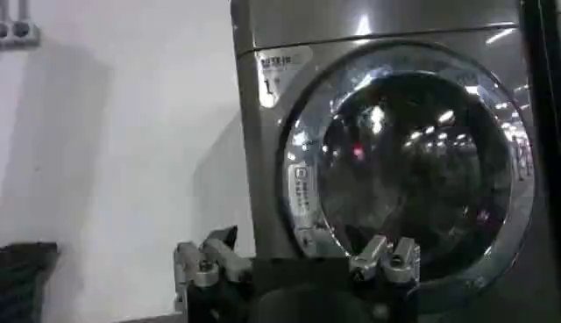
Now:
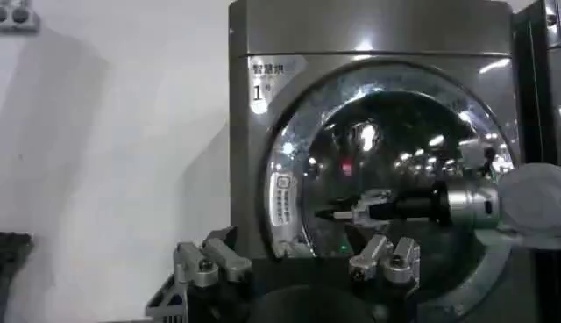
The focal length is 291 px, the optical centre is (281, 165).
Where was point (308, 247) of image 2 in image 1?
[330, 233]
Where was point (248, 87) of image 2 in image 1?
[257, 82]
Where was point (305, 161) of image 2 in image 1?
[320, 151]
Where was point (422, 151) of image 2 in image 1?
[433, 128]
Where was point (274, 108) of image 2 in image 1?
[285, 101]
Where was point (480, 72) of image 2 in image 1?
[487, 43]
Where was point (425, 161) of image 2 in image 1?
[436, 137]
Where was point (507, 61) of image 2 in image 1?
[515, 29]
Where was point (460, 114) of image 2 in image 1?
[468, 88]
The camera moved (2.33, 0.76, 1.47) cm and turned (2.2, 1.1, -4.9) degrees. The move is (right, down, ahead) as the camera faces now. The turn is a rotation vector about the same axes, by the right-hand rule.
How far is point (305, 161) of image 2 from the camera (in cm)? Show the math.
Match in image 1: (320, 151)
Lens distortion: small
Without the rotation = (320, 151) rotated by (-2.2, -1.1, 4.9) degrees = (315, 165)
Shift in x = 315 - 305 = 10 px
Pixels from centre = 315 - 281 = 34 px
Depth = (focal length * move right - pixels from centre * move ahead) / shift = (291 * 2.33 - 34 * 1.47) / 10 = (678.03 - 49.98) / 10 = 628.05 / 10 = 62.8 cm
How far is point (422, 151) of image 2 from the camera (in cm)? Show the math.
Match in image 1: (433, 128)
Lens distortion: small
Without the rotation = (433, 128) rotated by (-2.2, -1.1, 4.9) degrees = (428, 152)
Shift in x = 428 - 422 = 6 px, too small to triangulate
Depth by eye ≈ 70.0 cm
